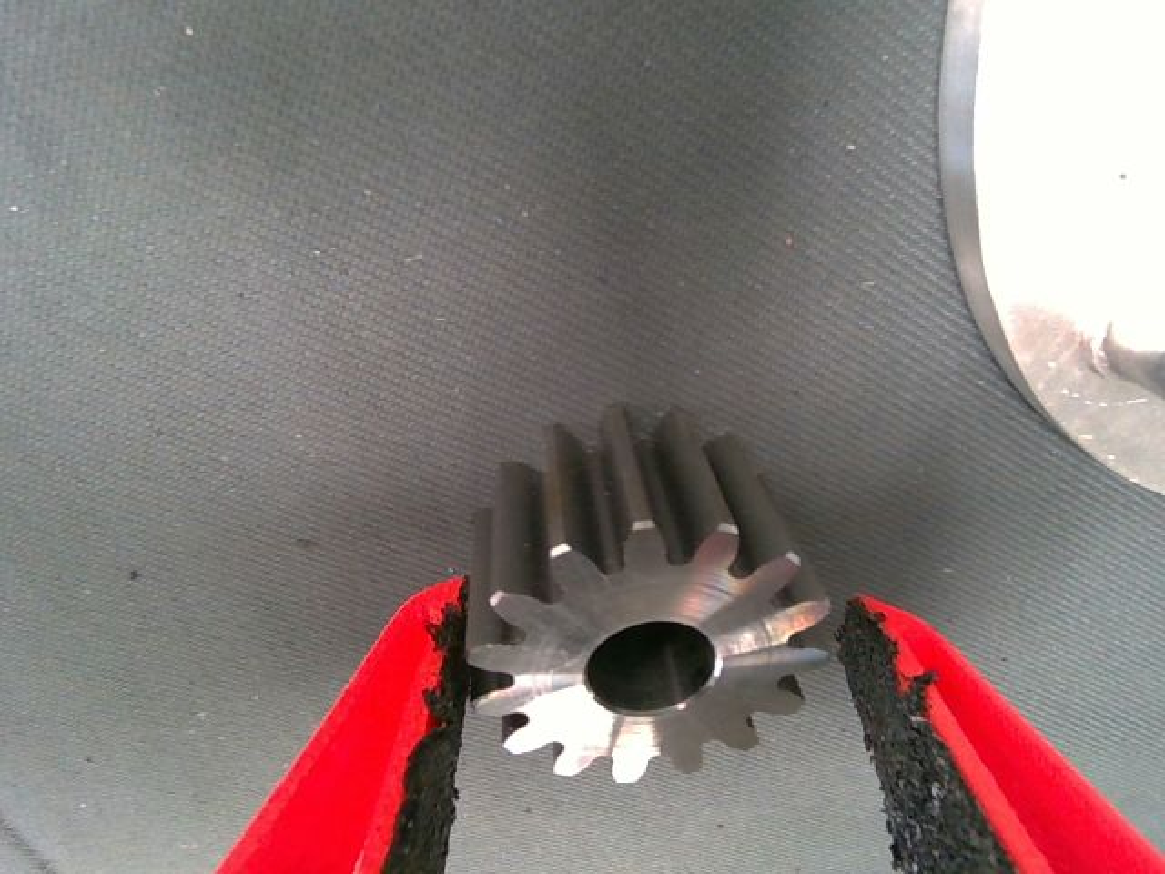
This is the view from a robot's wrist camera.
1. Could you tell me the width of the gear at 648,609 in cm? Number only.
4.1
